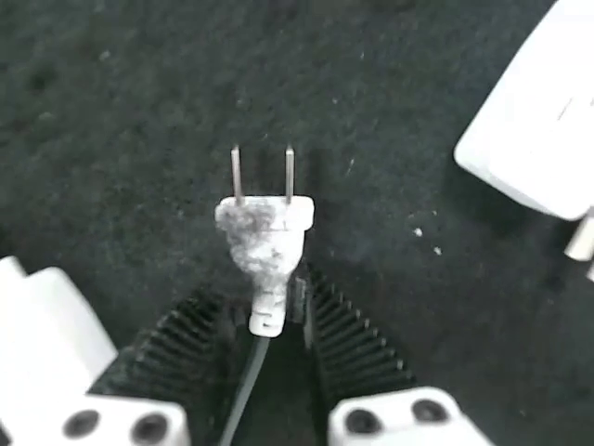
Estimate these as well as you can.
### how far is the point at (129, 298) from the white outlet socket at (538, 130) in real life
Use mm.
approx 117 millimeters

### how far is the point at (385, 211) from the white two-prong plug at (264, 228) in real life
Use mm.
approx 37 millimeters

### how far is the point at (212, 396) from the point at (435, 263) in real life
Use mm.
approx 75 millimeters

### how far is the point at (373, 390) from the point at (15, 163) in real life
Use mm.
approx 104 millimeters

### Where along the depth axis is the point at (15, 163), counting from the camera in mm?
The point at (15, 163) sits about 111 millimeters away.

